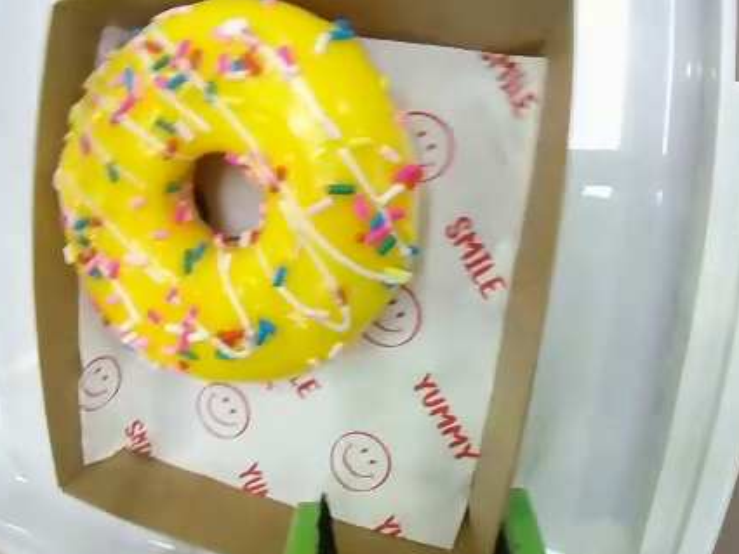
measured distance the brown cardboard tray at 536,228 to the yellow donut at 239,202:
7.2 centimeters
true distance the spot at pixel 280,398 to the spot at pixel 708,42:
14.3 centimeters
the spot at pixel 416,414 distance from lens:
16.3 centimeters
